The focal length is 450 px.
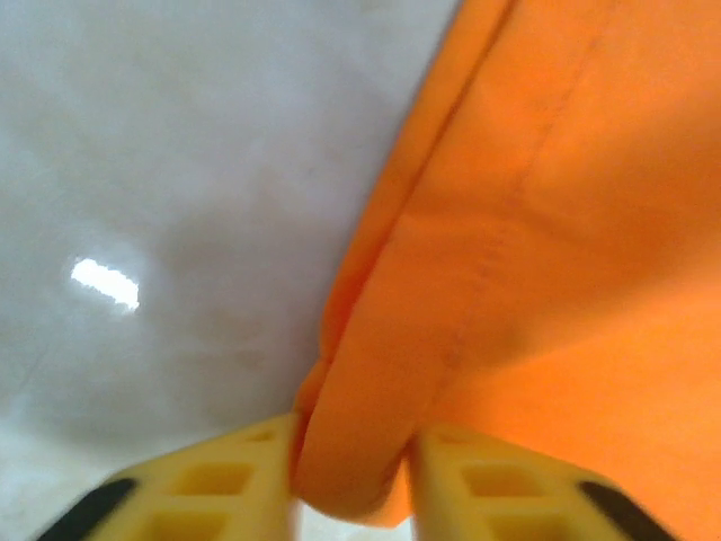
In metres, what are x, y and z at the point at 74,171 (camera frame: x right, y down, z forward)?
(-0.050, -0.018, 0.079)

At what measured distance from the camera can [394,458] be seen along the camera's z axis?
87mm

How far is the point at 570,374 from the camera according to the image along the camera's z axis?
0.11m

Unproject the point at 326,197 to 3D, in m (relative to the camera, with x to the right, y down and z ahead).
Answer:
(-0.005, -0.015, 0.089)

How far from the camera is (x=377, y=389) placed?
3.47 inches

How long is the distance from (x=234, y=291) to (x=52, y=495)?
6.0 centimetres

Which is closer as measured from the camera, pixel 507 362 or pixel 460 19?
pixel 460 19

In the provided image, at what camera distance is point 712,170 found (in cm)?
9.9

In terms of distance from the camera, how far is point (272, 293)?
9.2 centimetres

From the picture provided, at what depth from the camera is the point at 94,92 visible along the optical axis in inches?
3.01

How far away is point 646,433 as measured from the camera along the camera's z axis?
0.393 ft

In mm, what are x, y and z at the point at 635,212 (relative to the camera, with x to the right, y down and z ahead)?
(64, -14, 100)

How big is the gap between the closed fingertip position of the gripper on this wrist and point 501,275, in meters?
0.05

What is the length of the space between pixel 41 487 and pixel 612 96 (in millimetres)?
147

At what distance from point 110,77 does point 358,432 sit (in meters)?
0.08

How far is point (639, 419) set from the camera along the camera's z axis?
0.387 feet

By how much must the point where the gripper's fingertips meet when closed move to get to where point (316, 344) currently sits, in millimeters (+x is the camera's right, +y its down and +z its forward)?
(-9, -19, 3)

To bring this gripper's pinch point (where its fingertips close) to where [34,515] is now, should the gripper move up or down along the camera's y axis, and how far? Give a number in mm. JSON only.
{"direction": "down", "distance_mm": 18}

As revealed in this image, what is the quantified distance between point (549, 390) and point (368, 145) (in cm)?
7.4

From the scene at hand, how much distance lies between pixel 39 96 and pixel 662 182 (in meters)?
0.13

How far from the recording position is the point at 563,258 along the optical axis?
0.10 metres

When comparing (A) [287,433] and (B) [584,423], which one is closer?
(A) [287,433]

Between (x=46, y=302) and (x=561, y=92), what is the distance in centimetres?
11.0

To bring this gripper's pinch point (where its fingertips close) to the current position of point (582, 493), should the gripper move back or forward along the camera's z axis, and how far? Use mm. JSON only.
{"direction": "back", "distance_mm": 32}
